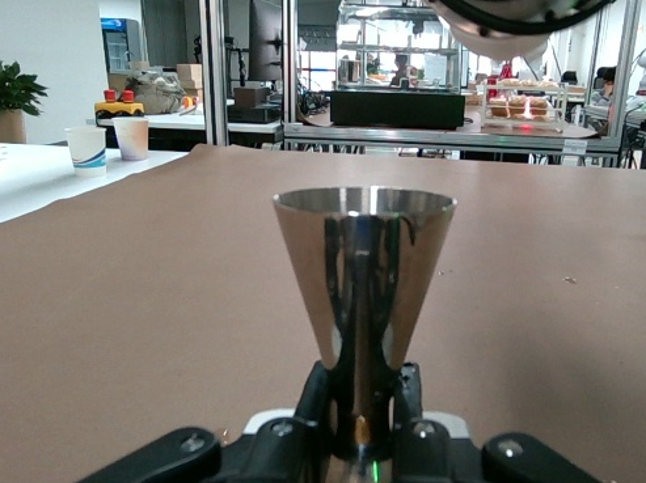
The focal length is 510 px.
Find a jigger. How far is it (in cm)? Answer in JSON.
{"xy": [364, 245], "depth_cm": 10.5}
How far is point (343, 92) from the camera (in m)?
1.76
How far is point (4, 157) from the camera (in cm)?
103.4
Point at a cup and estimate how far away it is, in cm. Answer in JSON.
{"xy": [85, 140], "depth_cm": 92.3}
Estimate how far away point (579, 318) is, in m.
0.44
